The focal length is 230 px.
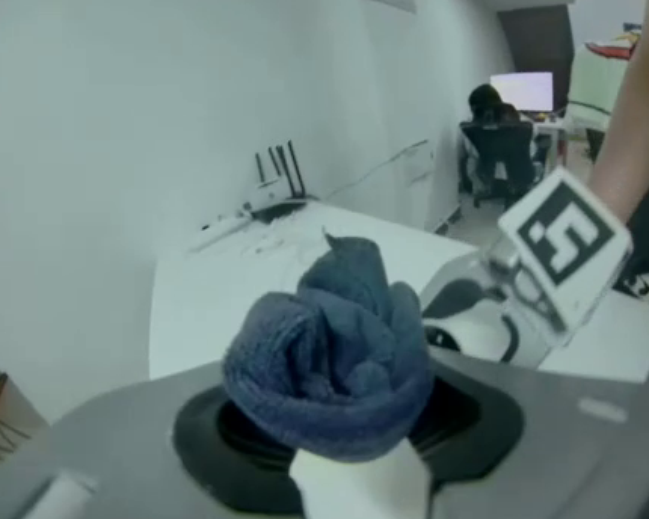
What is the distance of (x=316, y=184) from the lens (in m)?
1.055

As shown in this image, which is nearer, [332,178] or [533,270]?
[533,270]

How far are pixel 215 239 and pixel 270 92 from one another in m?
0.630

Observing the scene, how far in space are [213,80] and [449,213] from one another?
1.666m

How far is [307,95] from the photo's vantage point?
864mm

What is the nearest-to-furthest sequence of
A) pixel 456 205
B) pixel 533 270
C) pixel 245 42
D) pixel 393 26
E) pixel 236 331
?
1. pixel 533 270
2. pixel 236 331
3. pixel 245 42
4. pixel 393 26
5. pixel 456 205

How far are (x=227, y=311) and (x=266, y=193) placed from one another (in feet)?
1.390

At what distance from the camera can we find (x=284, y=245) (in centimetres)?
57.9

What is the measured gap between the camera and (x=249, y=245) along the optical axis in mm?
627

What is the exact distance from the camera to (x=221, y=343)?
36.5 cm

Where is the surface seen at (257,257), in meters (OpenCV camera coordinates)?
(-0.169, -0.004, 0.564)

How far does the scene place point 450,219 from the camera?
1552 millimetres

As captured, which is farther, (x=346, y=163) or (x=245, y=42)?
(x=346, y=163)

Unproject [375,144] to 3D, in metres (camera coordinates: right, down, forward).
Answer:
(0.239, -0.547, 0.976)

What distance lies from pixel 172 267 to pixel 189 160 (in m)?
0.385

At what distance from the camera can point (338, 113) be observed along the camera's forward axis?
990 mm

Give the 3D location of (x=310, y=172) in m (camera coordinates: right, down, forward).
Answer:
(-0.069, -0.406, 1.015)

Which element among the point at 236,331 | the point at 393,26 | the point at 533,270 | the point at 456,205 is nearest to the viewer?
the point at 533,270

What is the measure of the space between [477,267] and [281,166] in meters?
0.787

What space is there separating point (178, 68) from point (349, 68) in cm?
73.0

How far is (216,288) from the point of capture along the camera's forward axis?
1.630 feet

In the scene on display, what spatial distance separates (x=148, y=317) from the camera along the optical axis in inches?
30.65

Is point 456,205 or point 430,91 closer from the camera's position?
point 430,91
